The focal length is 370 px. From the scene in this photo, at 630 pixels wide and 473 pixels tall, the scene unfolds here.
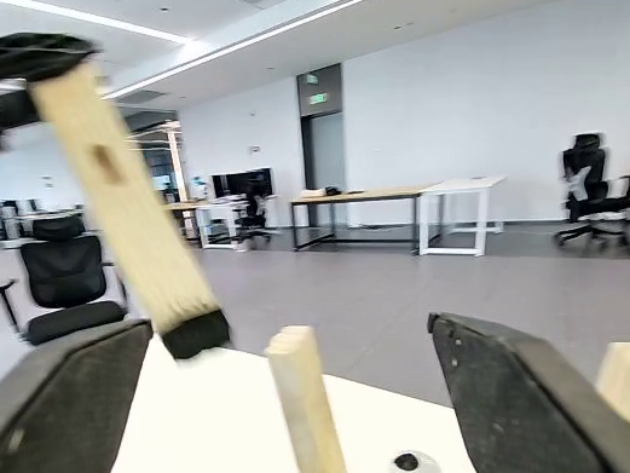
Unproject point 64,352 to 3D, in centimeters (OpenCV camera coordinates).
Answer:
(-4.6, 2.1, 6.4)

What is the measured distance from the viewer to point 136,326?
3.44 inches

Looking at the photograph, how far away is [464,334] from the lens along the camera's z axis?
8.2 centimetres

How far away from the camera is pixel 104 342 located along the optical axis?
73 mm

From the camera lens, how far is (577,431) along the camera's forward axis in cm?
5.2

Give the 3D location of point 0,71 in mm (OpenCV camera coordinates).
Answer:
(-191, -100, 230)

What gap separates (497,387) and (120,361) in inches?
3.12

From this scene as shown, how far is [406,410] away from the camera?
0.460 meters

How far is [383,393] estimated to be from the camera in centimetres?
50.0

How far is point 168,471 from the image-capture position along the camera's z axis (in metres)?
0.405

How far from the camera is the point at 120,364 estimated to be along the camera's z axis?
7.8cm

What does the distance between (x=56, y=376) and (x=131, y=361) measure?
24mm

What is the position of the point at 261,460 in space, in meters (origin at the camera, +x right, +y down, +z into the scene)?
(-0.063, 0.268, 0.406)

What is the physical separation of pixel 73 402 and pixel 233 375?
1.893 feet

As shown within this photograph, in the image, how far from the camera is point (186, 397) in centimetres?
54.9

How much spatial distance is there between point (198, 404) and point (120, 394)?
0.520 meters

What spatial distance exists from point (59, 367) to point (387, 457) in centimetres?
41.9
